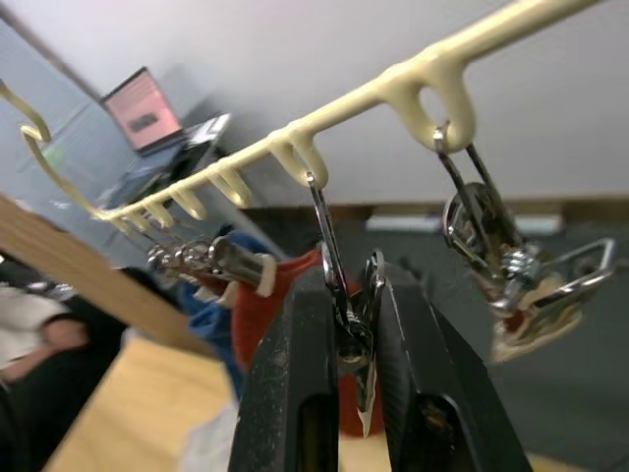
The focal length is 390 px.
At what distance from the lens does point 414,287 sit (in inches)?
3.22

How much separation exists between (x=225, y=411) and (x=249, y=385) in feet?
1.249

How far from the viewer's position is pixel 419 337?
0.226 feet

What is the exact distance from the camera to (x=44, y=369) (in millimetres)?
872

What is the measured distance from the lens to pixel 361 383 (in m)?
0.095

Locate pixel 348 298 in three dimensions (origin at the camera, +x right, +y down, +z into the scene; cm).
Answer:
(0.8, 1.5, 8.9)

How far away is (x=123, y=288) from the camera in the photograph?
1.662ft

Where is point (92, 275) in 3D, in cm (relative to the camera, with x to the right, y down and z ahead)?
(-28.2, 5.5, 48.1)

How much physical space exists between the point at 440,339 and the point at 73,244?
0.517m

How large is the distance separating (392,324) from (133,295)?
1.693 ft

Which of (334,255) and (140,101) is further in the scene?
(140,101)

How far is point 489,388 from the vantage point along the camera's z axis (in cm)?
6.3

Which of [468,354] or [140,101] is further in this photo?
[140,101]

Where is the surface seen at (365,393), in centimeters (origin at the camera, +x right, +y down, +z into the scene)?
(1.3, 4.1, 9.8)

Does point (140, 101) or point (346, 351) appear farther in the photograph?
point (140, 101)

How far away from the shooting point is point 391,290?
8.1cm

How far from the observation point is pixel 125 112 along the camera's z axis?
1354mm

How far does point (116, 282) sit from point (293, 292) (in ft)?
1.625

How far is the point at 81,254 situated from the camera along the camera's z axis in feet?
1.555

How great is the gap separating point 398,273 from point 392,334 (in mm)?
16
